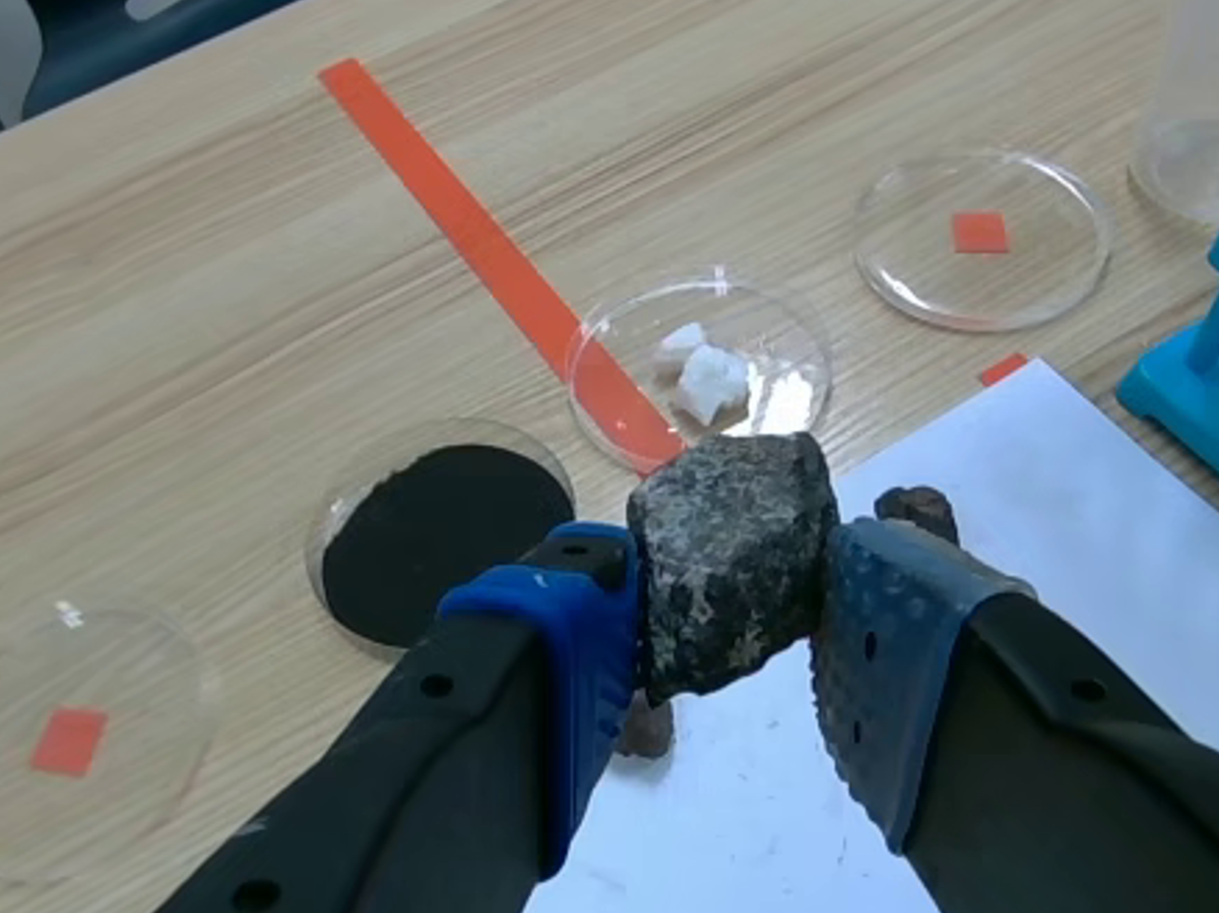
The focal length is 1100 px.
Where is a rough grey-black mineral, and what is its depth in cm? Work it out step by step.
Position in the image: (733, 521)
Edge pixels: (725, 437), (745, 676)
Apparent span = √((745 − 725)² + (676 − 437)²) = 240 px
True span ≈ 3.3 cm
Depth = focal length × true span ÷ apparent span = 1100 × 3.3 ÷ 240 = 15.1 cm
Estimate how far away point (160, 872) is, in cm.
29.8
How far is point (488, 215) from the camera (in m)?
0.427
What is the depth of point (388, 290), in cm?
41.0
